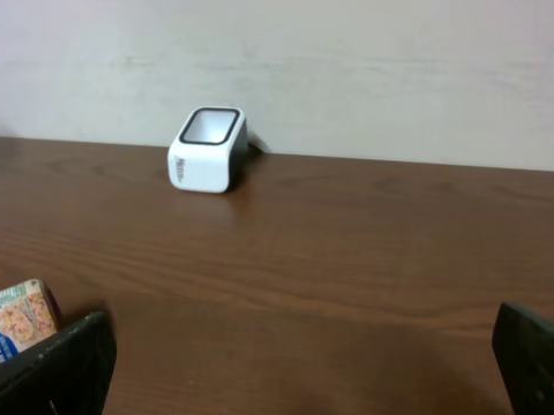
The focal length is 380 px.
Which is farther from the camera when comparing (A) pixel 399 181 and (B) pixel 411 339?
(A) pixel 399 181

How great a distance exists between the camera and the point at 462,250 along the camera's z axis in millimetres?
388

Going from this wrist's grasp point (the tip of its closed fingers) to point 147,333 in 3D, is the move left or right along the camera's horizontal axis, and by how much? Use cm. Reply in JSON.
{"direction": "left", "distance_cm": 11.3}

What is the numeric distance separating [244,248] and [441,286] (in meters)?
0.204

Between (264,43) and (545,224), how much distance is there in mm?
446

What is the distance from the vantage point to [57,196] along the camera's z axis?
0.538 meters

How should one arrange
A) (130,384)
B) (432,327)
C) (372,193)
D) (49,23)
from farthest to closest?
(49,23) → (372,193) → (432,327) → (130,384)

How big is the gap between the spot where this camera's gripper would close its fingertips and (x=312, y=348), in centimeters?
21.5

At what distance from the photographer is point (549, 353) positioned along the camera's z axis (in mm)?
70

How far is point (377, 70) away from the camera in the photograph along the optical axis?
0.532m

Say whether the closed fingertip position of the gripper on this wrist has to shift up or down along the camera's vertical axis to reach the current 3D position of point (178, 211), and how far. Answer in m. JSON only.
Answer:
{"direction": "up", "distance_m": 0.029}

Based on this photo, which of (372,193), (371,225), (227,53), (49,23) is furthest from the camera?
(49,23)

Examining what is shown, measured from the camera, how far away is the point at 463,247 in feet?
1.292

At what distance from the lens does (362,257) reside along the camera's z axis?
387 millimetres

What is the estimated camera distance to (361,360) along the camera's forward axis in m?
0.282

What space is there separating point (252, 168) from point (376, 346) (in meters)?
0.362

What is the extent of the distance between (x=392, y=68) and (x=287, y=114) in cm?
17.3

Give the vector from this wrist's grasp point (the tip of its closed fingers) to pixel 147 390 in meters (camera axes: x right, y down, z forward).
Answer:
(-0.098, 0.096, 0.177)

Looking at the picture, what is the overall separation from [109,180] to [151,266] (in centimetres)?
24.3

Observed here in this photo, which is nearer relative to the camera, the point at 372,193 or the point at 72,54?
the point at 372,193

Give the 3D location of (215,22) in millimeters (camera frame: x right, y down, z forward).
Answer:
(-91, -276, 559)

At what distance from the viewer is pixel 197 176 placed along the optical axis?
51.3 centimetres

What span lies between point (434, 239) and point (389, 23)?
0.989 ft

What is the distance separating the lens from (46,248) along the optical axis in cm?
43.1

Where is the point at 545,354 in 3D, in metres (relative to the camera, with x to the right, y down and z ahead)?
(0.054, 0.029, 0.071)

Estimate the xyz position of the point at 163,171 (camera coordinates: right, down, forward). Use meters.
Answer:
(-0.177, -0.057, 0.597)
